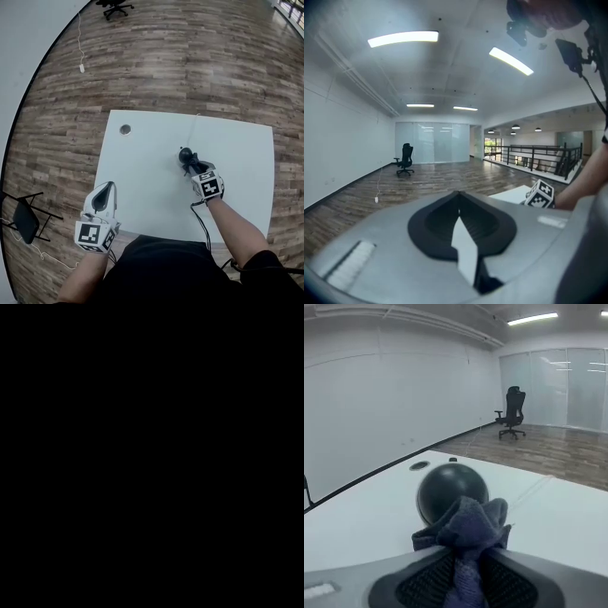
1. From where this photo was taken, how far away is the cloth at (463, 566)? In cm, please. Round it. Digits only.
8
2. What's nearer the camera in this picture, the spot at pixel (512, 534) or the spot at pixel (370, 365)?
spot at pixel (512, 534)
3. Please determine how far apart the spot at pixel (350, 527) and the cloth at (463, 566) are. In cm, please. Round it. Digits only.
25
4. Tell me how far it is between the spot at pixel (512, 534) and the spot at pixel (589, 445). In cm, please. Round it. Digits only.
324
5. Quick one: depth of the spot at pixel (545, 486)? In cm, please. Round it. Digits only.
23
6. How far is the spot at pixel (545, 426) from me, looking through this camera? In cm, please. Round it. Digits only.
377
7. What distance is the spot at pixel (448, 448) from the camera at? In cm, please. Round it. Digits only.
304
